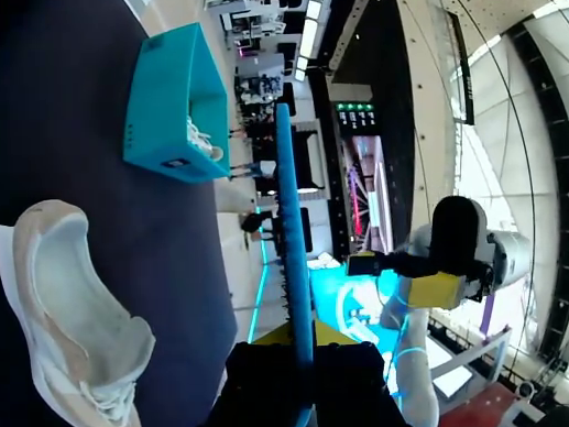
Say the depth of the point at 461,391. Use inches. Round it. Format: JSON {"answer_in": 60}
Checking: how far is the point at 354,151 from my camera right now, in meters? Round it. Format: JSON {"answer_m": 6.89}
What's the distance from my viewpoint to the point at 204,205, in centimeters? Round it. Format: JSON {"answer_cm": 83}
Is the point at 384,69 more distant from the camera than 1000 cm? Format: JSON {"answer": false}
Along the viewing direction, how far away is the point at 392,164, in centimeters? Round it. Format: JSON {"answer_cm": 627}
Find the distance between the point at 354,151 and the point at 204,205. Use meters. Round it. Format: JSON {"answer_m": 6.83}
